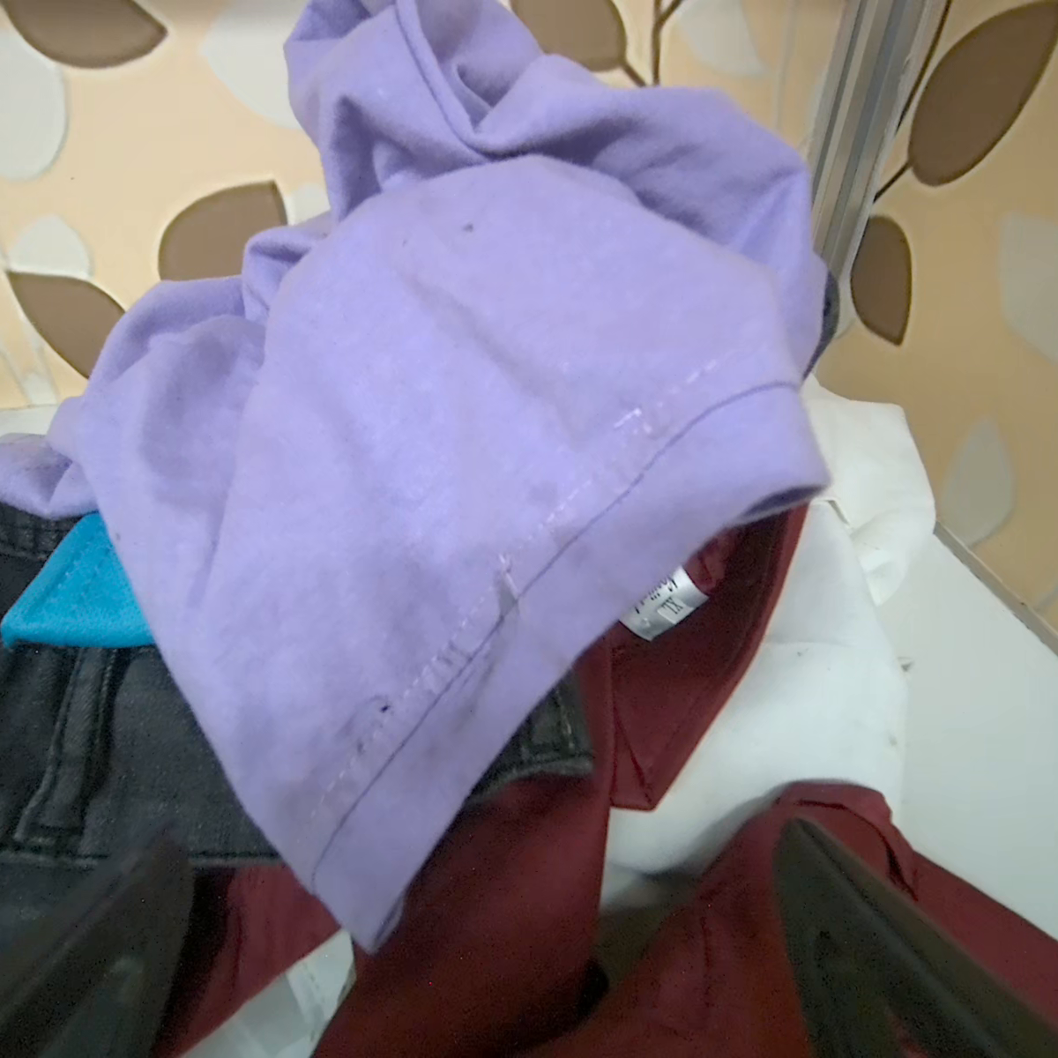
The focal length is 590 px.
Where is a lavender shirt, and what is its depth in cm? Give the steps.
Pixel: (406, 446)
Opposite edges: (165, 658), (712, 92)
Span in pixels = √((712 - 165)² + (658 - 92)²) = 787 px
Physical span ≈ 17.5 cm
Distance = focal length × physical span / span in pixels = 590 × 17.5 / 787 = 13.1 cm
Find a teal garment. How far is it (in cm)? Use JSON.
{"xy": [77, 607], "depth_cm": 16.0}
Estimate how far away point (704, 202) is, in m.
0.150
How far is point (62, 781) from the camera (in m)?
0.145
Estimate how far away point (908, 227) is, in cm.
38.1
